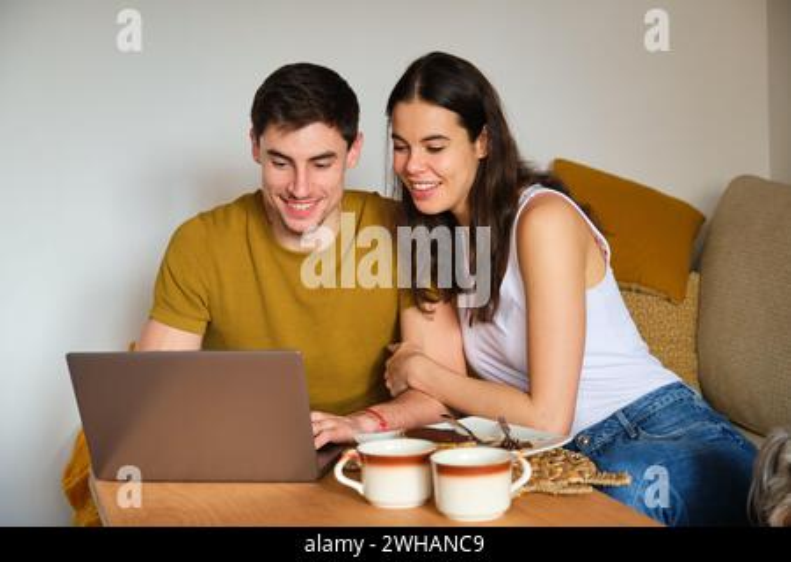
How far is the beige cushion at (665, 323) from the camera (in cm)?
254.7
